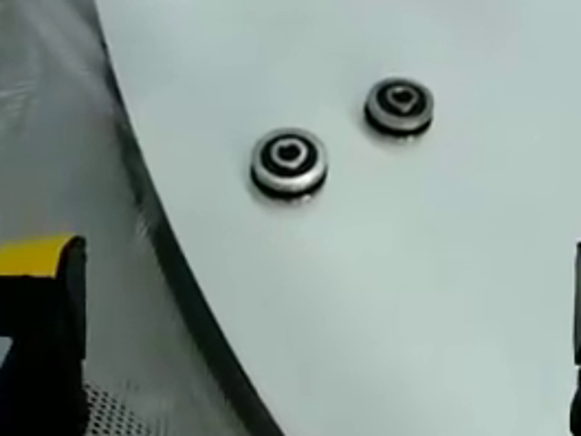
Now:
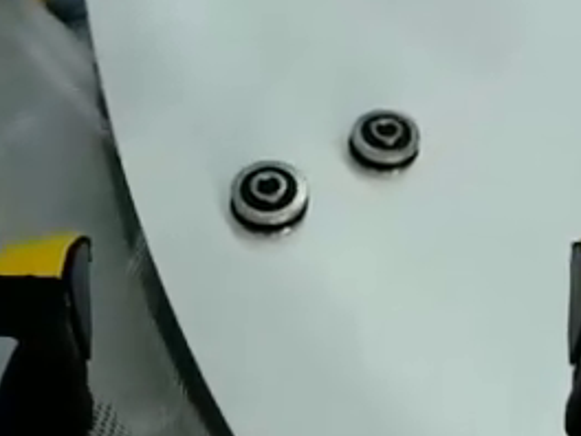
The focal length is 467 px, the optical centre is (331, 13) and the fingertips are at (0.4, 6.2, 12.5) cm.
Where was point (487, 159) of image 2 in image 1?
[498, 127]
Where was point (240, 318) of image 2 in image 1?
[263, 284]
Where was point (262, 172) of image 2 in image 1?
[282, 139]
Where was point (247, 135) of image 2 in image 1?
[259, 106]
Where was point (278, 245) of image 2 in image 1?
[298, 212]
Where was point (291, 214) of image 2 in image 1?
[311, 181]
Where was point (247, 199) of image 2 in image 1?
[267, 165]
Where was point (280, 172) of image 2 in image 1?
[300, 139]
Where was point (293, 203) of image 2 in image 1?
[313, 170]
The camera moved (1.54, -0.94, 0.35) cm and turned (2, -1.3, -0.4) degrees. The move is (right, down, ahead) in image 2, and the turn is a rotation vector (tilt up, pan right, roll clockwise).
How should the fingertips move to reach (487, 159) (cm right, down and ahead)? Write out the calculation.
Match in image 1: (498, 127)
Lens distortion: significant, but it mostly cancels in the depth
Corrected for the turn = (498, 127) rotated by (-2, 1.3, 0.4) degrees = (511, 147)
Parallax in x = 511 − 487 = 24 px
Pixels from centre = 511 − 331 = 180 px
Depth = (focal length × move right − pixels from centre × move ahead) / parallax = (467 × 1.54 − 180 × 0.35) / 24 = (719.18 − 63) / 24 = 656.18 / 24 = 27.3 cm
Right of the camera ≈ 9.8 cm
Down from the camera ≈ 9.2 cm
Offset = (right, down, depth) − fingertips = (9.8, 9.2, 27.3) − (0.4, 6.2, 12.5) = (9.4, 3.0, 14.8) cm
Would closing now pinch that exact spot? no
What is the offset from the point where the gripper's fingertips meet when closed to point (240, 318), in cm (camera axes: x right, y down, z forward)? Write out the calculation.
Match in image 1: (263, 284)
Lens distortion: too large to triangulate
Depth ≈ 18.8 cm
Right of the camera ≈ -4.4 cm
Down from the camera ≈ 14.7 cm
Offset = (right, down, depth) − fingertips = (-4.4, 14.7, 18.8) − (0.4, 6.2, 12.5) = (-4.8, 8.5, 6.3) cm
Would closing now pinch that exact spot? no
